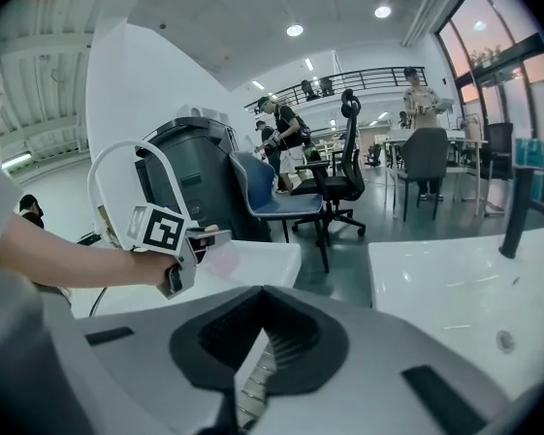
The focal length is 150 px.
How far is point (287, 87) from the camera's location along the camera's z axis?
4.26m

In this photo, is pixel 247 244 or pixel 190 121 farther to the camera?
pixel 190 121

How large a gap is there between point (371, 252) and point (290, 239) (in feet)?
3.44

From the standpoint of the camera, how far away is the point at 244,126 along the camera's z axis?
299.6 centimetres

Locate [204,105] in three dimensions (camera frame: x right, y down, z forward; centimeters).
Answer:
(-111.8, -188.6, 192.7)

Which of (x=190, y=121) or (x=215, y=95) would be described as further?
(x=215, y=95)

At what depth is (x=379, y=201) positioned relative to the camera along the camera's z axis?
1680 millimetres

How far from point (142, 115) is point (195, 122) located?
1.40 meters

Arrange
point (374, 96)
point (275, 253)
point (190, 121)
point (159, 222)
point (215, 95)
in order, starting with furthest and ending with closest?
point (374, 96), point (215, 95), point (190, 121), point (275, 253), point (159, 222)

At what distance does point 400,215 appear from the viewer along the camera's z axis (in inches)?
48.44

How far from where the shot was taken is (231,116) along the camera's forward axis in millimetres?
2548

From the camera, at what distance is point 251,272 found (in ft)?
0.91

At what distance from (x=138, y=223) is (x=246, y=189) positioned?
24.72 inches

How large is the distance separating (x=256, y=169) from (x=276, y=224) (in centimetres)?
85.3

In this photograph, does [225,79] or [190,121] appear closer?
[190,121]

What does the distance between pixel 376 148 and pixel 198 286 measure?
528.6cm

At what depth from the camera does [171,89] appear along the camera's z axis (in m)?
1.36

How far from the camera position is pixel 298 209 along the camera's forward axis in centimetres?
77.1

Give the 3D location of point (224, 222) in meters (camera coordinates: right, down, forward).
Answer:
(-0.257, 0.027, 0.766)

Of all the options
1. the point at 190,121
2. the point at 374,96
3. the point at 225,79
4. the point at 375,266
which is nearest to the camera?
the point at 375,266

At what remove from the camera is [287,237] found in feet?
4.01

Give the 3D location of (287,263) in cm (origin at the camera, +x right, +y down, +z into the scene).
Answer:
(3.1, 9.0, 28.2)

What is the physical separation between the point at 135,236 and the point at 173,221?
0.06 metres
